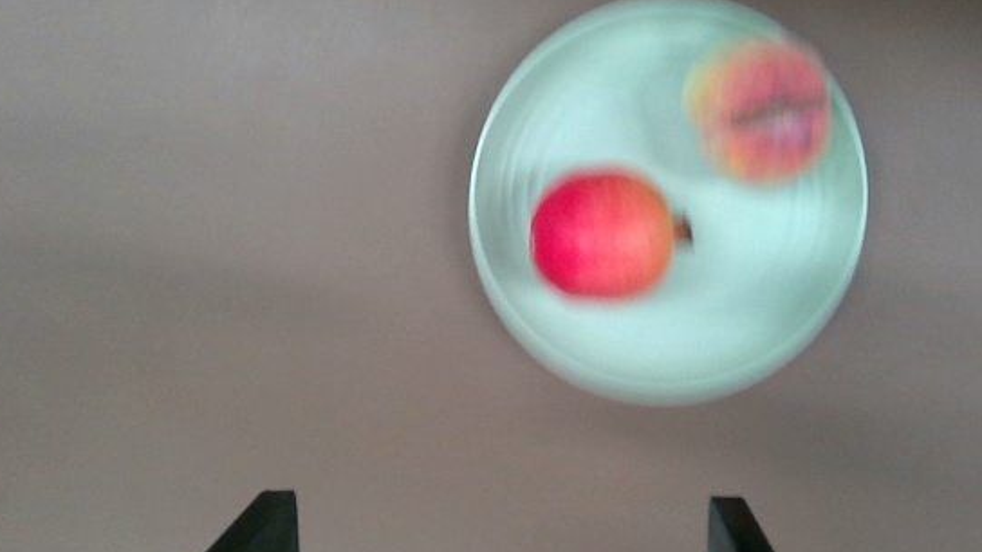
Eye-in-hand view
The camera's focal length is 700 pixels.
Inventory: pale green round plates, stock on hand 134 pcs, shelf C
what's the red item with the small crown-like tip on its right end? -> looks like a pomegranate
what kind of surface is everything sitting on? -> plain grey-brown flat surface
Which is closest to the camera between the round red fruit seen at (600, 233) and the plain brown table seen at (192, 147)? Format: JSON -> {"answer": "round red fruit"}
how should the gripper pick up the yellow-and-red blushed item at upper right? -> light grip, avoid bruising it
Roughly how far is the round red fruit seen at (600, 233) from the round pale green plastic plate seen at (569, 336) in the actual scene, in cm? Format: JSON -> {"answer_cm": 8.9}
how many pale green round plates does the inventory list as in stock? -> 134 pcs
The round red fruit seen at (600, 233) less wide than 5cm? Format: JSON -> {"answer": false}
